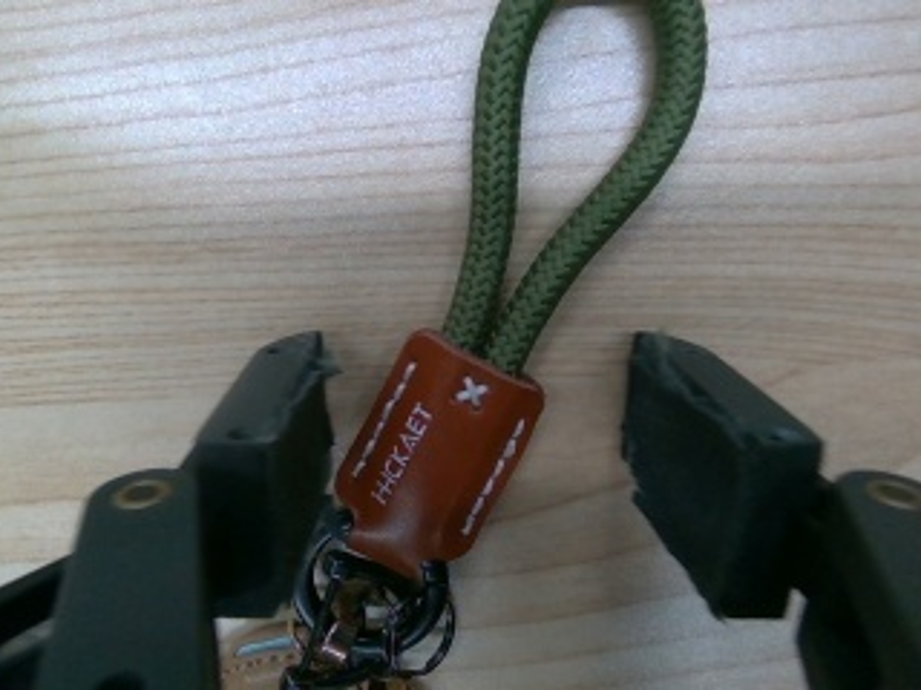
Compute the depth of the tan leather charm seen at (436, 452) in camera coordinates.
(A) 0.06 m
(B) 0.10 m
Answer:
(B)
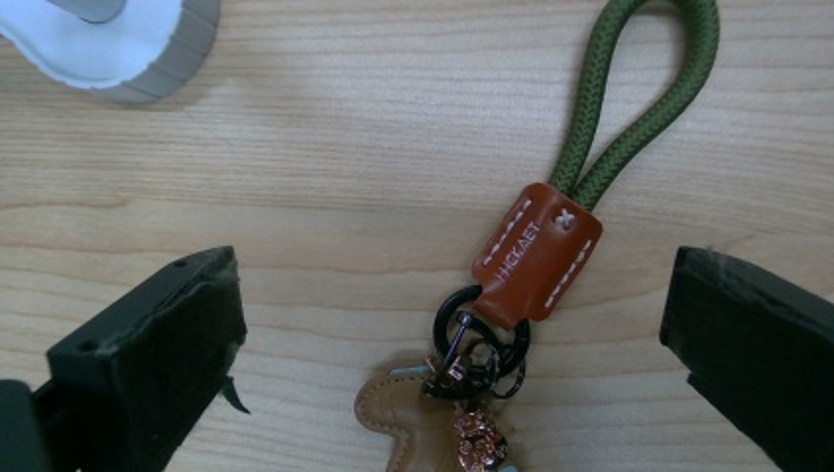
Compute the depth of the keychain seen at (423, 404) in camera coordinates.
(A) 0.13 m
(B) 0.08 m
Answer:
(A)
